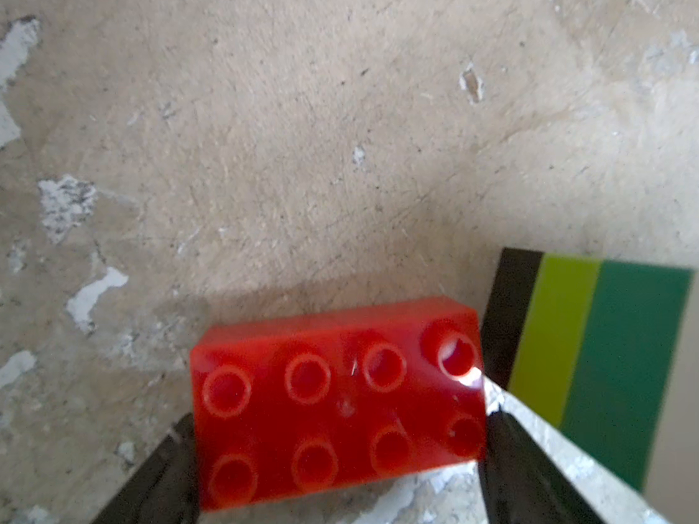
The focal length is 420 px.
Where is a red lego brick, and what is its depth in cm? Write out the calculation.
Position in the image: (334, 398)
Opposite edges: (194, 421), (482, 381)
Apparent span = sqrt((482 - 194)**2 + (421 - 381)**2) = 291 px
True span ~ 6.2 cm
Distance = focal length * true span / apparent span = 420 * 6.2 / 291 = 8.9 cm
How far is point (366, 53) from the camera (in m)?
0.116
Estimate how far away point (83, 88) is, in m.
0.106
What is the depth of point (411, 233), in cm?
11.5
